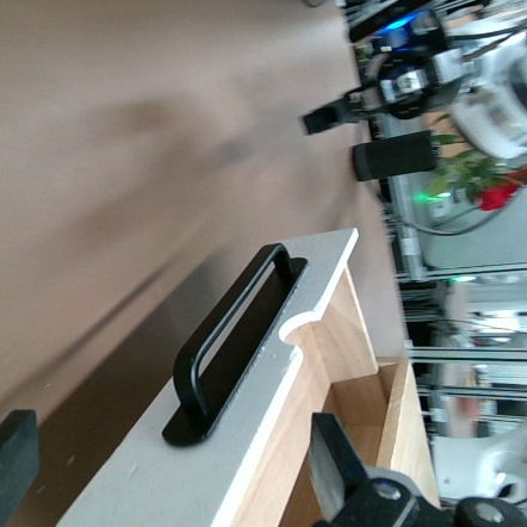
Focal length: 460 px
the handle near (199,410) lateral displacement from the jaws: right 0.3 inches
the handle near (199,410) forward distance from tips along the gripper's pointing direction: 2.2 inches
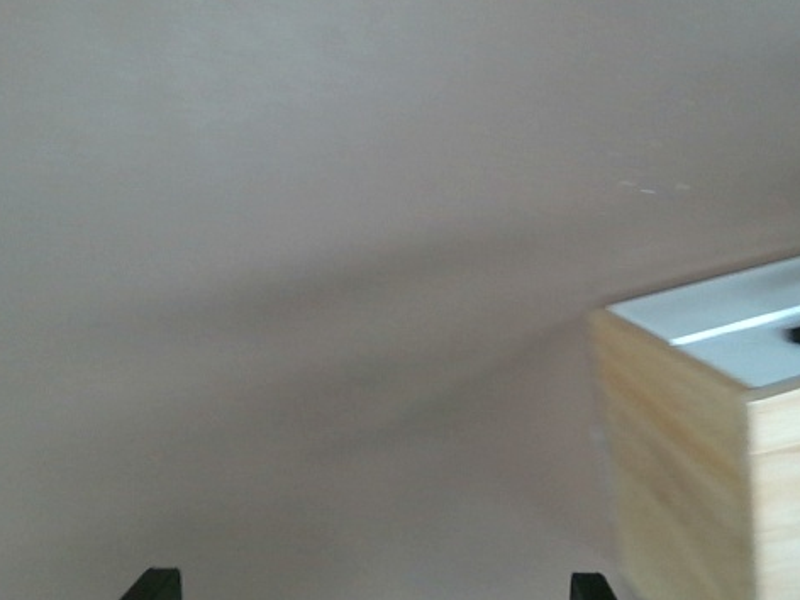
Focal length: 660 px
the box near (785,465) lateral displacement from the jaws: right 8.4 inches
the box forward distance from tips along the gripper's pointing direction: 7.7 inches
